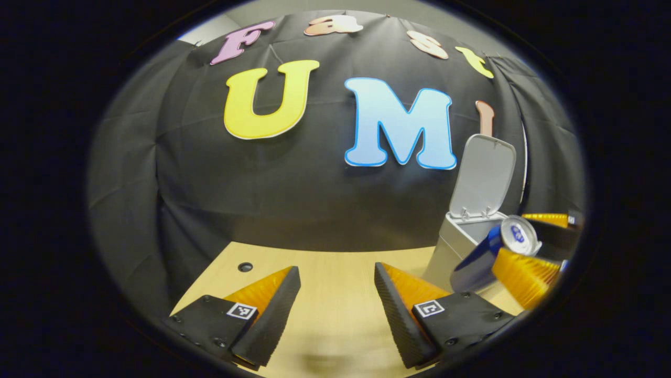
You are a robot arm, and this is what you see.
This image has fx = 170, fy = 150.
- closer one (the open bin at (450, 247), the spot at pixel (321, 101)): The open bin at (450, 247)
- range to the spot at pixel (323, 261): 54.5 cm
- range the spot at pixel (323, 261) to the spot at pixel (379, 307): 27.1 cm
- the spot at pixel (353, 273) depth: 48.7 cm
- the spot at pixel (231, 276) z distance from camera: 40.5 cm
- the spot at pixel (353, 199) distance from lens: 51.8 cm
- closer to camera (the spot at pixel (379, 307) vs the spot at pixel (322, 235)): The spot at pixel (379, 307)
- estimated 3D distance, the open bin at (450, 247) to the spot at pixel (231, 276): 60.8 cm
